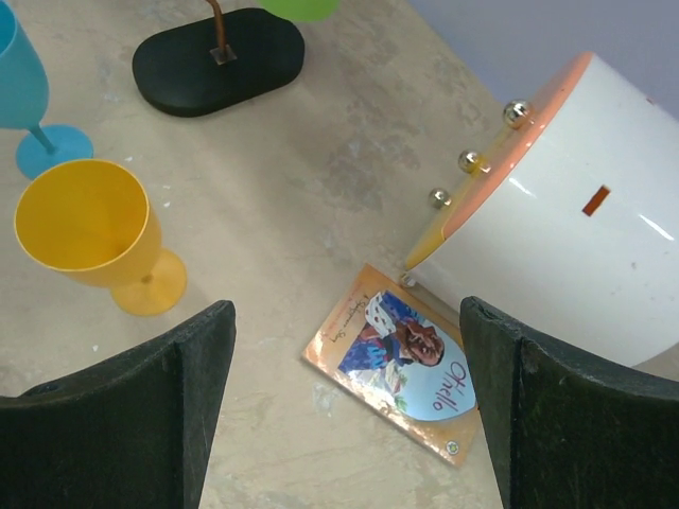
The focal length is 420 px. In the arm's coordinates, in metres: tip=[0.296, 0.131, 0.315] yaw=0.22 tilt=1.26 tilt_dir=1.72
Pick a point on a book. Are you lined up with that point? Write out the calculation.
Book: at (383, 344)
Where the gripper would land, going straight down: (286, 376)
Offset right in the image ≈ 0.103 m
Offset up in the image ≈ 0.034 m
Image right, in the arm's axes = (cos(yaw), sin(yaw)) = (cos(0.22), sin(0.22)) = (0.976, 0.218)
Image up, in the arm's axes = (-sin(yaw), cos(yaw)) = (-0.218, 0.976)
Move = offset right · image right + offset up · image up = 0.103 · (0.976, 0.218) + 0.034 · (-0.218, 0.976) = (0.093, 0.056) m
Target = tip + move = (0.296, 0.131) + (0.093, 0.056) = (0.389, 0.187) m
Distance to move = √(0.093² + 0.056²) = 0.109 m
Lined up (within 0.02 m)? 0.109 ≥ 0.02, so no
